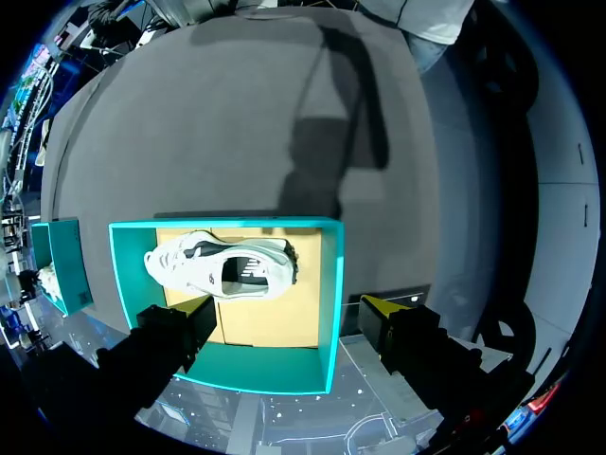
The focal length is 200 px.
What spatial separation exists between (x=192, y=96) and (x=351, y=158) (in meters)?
0.381

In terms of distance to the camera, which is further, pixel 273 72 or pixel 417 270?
pixel 417 270

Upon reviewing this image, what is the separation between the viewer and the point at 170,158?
353 mm

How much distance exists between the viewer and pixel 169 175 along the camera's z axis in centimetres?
35.6

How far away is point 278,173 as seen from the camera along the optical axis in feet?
1.186

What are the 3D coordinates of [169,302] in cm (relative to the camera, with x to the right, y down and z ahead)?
(-29.8, 17.8, 37.9)

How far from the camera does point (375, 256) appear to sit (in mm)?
381

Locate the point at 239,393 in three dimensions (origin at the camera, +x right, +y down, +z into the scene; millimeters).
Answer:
(-165, 475, 405)

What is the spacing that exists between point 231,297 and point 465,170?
59.5 cm

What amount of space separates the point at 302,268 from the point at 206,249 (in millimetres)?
178

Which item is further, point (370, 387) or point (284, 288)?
point (370, 387)

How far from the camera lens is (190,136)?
0.349 metres

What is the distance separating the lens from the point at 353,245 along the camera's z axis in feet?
1.238

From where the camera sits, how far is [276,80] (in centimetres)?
34.0

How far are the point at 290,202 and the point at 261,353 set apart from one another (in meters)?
0.325

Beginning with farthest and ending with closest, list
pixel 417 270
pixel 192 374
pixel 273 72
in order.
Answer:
pixel 417 270 → pixel 273 72 → pixel 192 374

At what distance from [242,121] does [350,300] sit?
0.426m

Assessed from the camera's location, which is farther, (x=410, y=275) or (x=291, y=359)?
(x=410, y=275)

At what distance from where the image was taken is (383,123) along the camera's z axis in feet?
1.161

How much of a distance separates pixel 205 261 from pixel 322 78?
16.52 inches

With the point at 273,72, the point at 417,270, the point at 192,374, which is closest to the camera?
the point at 192,374

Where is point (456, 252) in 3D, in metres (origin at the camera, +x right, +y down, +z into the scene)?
(0.406, 0.065, 0.386)

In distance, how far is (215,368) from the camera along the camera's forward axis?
0.303m
